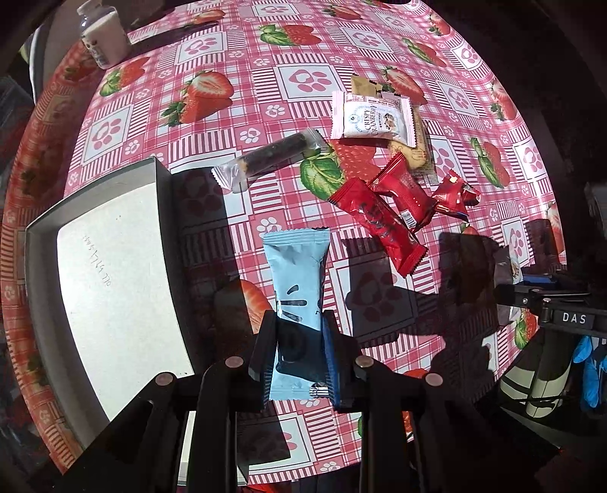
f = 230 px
i need the depth for the small crumpled red wrapper at [453, 193]
(Unit: metres) 0.179
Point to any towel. No towel visible
Where along the depth axis is the light blue snack packet, counting from the camera? (Unit: metres) 0.113
Is it more than 0.2 metres from the camera to the surface at [349, 390]? No
Where in the image can you see a beige biscuit packet? [415, 151]
